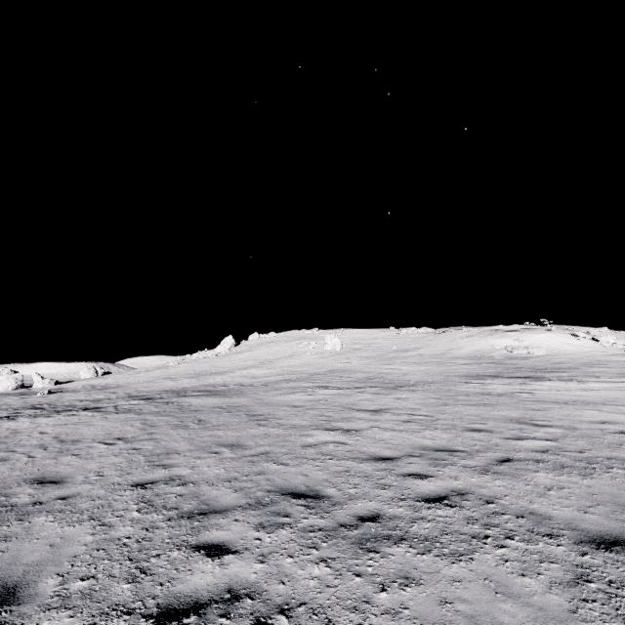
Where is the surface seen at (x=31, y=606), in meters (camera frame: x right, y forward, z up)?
(-3.01, 3.35, -3.15)

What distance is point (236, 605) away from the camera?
324 centimetres

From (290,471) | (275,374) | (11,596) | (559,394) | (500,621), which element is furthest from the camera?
(275,374)

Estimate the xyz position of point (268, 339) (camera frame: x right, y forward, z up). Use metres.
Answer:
(-8.62, 60.66, -5.21)

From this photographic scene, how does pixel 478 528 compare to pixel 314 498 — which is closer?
pixel 478 528

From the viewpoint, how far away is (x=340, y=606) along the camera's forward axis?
10.4ft

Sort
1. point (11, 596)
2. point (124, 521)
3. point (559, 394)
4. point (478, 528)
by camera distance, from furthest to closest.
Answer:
point (559, 394) → point (124, 521) → point (478, 528) → point (11, 596)

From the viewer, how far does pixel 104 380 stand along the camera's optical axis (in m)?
45.6

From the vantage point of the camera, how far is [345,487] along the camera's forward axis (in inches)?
237

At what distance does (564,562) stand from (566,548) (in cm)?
35

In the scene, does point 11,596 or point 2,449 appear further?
point 2,449

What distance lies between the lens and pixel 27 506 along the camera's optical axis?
577 cm

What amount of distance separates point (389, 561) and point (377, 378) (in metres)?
19.7

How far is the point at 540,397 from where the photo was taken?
14219mm

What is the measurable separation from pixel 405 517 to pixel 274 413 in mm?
9170

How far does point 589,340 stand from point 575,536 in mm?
37030

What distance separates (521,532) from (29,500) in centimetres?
854

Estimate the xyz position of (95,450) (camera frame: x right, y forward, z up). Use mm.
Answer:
(-6437, 9258, -4094)

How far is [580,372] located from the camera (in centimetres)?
2073

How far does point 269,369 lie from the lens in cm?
3603

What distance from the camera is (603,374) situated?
65.2ft

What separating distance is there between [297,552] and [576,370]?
2522 centimetres

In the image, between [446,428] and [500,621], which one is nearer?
[500,621]
